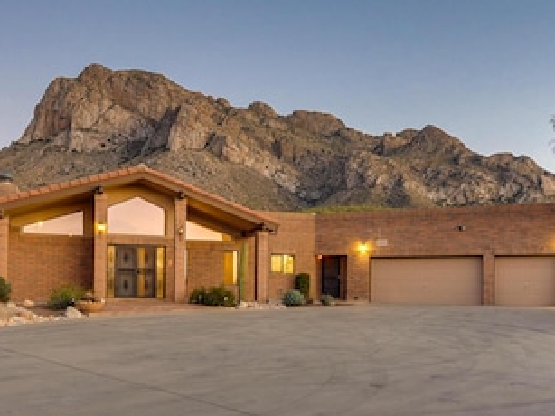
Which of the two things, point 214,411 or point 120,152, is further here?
point 120,152

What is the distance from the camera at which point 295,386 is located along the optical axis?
6296mm

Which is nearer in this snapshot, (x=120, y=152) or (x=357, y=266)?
(x=357, y=266)

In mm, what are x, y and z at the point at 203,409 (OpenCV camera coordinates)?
(-780, 2113, 5175)

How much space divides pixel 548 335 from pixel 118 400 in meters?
9.84

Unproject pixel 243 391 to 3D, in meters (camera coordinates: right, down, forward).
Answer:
(-0.42, 2.21, 5.98)

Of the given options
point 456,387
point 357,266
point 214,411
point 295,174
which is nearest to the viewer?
point 214,411

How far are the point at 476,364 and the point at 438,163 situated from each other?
6630 centimetres

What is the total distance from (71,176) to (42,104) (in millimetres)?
23250

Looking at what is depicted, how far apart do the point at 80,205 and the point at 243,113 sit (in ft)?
194

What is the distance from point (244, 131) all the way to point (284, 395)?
6781 cm

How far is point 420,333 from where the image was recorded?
11.8m

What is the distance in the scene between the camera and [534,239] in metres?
24.5

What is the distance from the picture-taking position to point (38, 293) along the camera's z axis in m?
19.6

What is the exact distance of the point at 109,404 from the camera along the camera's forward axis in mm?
5341

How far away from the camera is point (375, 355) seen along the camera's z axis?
866cm

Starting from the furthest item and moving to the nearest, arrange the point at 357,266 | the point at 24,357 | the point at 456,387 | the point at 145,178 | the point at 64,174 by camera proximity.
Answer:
the point at 64,174 → the point at 357,266 → the point at 145,178 → the point at 24,357 → the point at 456,387

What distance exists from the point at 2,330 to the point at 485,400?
10591mm

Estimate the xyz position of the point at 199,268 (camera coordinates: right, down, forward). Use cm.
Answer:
(-355, 279, 2320)

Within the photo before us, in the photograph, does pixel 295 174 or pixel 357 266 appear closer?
pixel 357 266

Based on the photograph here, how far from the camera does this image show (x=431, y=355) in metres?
8.70

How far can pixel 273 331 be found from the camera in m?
12.0

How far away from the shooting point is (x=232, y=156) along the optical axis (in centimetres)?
6517
